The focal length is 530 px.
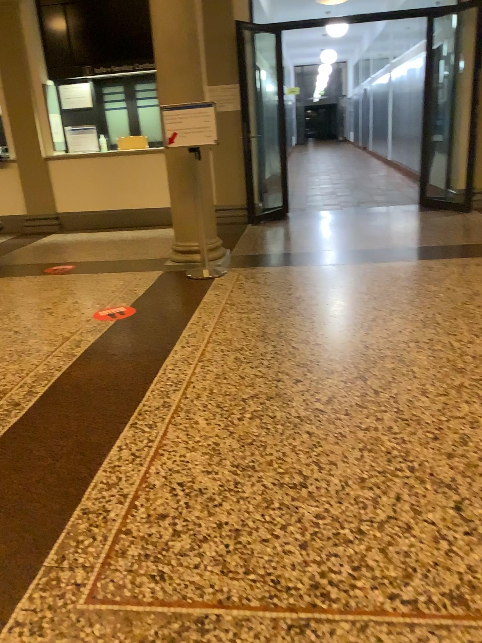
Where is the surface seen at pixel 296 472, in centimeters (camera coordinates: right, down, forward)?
(20, 56, 189)

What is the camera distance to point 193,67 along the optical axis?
14.4 feet

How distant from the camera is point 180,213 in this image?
4.65m

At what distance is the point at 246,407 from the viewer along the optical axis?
235cm

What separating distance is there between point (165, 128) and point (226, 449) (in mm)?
3028

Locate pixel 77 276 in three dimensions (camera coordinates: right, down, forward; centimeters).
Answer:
(-144, -34, 474)

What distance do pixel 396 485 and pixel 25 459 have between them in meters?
1.39

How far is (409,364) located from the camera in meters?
2.63

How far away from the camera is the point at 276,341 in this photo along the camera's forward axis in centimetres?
303

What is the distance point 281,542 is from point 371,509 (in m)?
0.32

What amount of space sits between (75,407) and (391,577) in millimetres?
1577

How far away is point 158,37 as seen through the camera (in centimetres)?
423

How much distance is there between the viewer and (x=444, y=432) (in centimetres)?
205

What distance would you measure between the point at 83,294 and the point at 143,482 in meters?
2.62

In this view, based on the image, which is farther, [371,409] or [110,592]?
[371,409]

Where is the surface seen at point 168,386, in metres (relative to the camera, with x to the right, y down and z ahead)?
(-0.35, 0.35, 2.58)

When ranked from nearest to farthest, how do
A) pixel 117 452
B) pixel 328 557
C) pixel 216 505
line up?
pixel 328 557
pixel 216 505
pixel 117 452

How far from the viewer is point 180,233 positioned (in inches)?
188

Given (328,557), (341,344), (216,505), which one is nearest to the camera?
(328,557)

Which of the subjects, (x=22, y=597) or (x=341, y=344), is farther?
(x=341, y=344)

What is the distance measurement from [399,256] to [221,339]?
2.15 m

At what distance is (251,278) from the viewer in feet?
14.0

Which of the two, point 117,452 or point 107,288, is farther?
point 107,288
